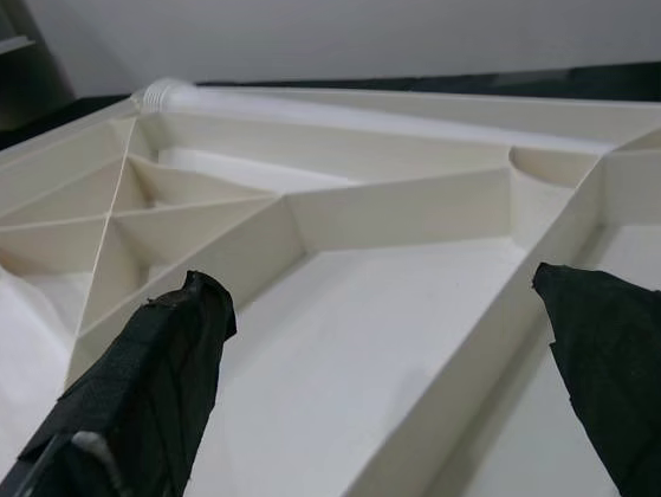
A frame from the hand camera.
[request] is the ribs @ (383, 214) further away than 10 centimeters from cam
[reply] Yes.
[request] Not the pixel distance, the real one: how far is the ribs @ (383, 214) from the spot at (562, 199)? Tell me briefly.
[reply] Somewhere around 7.7 centimeters.
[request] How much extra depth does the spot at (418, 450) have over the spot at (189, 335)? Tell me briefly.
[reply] 4.8 centimeters behind.
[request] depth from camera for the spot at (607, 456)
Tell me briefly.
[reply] Somewhere near 7.7 centimeters.
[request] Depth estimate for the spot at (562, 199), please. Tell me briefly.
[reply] Depth: 18.8 centimeters.
